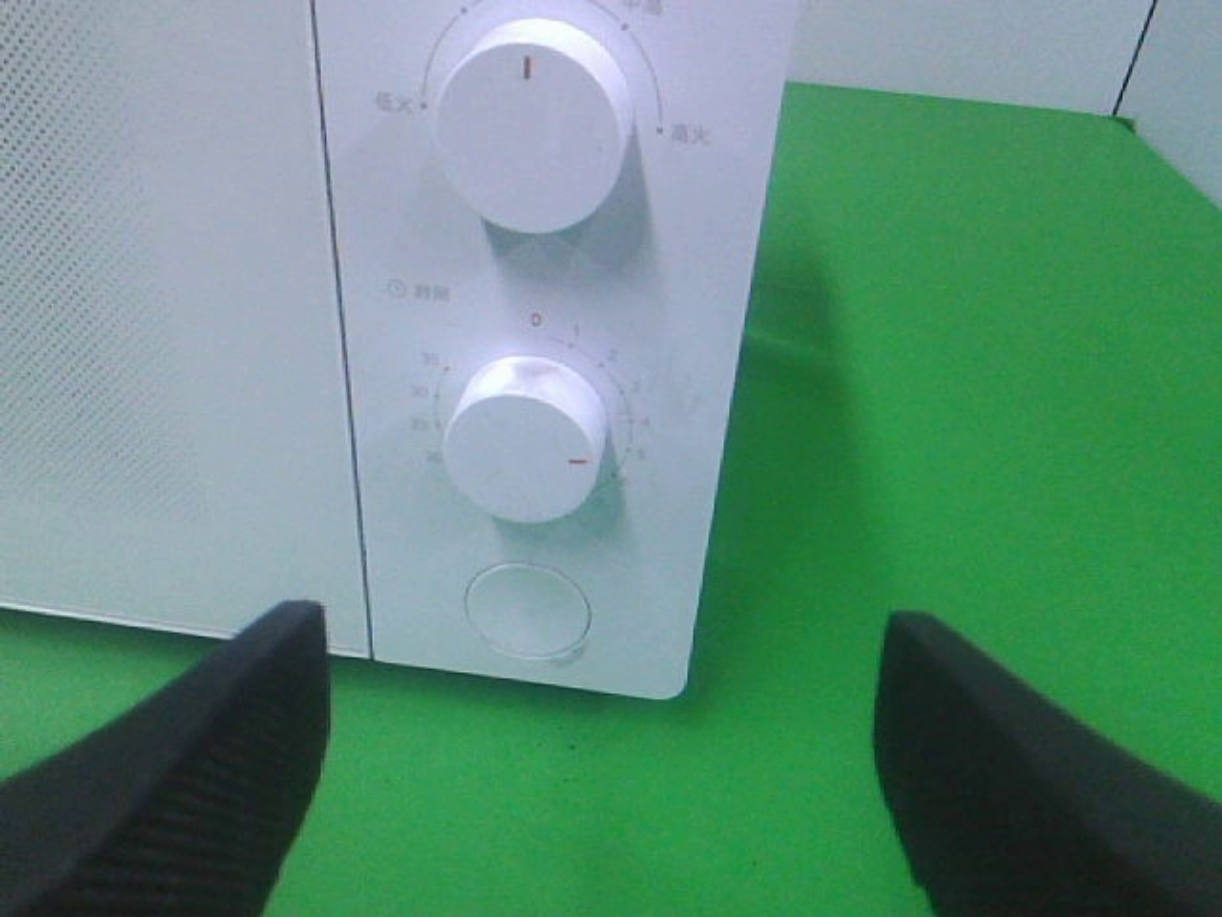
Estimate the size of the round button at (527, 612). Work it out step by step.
Actual size ≈ 3.4 cm
Edges: (466, 612), (589, 612)
Size in the image = 589 − 466 = 123 px
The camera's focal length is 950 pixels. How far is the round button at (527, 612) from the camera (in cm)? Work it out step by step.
Depth = focal length × actual size ÷ size in the image = 950 × 3.4 ÷ 123 = 26.3 cm
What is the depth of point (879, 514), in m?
0.384
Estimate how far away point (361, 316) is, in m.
0.219
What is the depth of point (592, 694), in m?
0.295
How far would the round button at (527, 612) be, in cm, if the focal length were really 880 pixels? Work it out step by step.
Depth = focal length × actual size ÷ size in the image = 880 × 3.4 ÷ 123 = 24.3 cm
